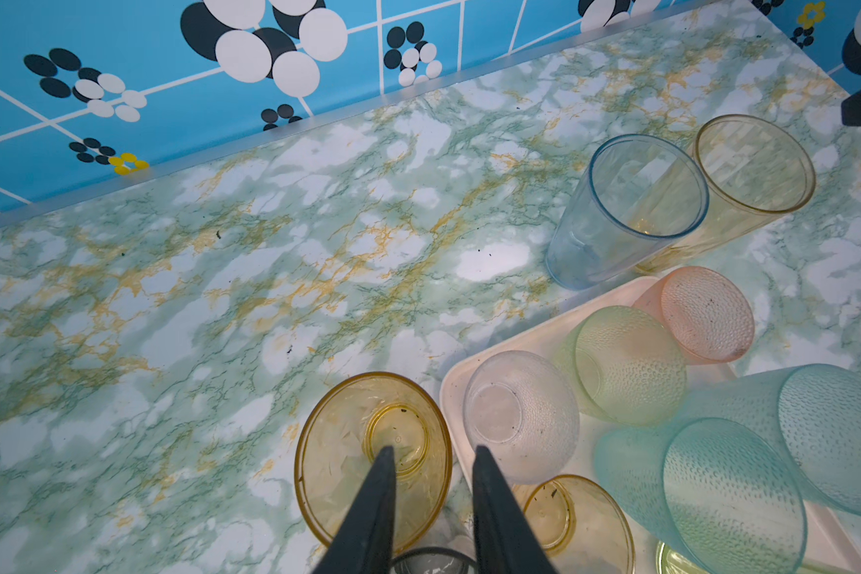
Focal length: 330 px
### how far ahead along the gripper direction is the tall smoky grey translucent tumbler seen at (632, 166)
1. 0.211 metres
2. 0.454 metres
1.

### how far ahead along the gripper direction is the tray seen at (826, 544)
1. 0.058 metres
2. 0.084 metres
2.

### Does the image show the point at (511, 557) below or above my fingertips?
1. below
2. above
1.

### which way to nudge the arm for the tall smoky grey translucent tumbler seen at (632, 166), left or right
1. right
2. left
1.

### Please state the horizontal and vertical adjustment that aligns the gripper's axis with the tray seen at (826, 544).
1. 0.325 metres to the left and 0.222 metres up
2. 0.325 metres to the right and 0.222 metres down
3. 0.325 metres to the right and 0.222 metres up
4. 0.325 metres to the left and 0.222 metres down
2.

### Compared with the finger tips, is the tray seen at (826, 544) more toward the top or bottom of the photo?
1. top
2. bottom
2.

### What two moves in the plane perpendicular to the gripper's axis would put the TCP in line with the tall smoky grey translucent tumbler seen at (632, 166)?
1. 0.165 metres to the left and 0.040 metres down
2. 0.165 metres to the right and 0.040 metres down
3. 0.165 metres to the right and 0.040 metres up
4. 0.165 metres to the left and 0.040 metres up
3.

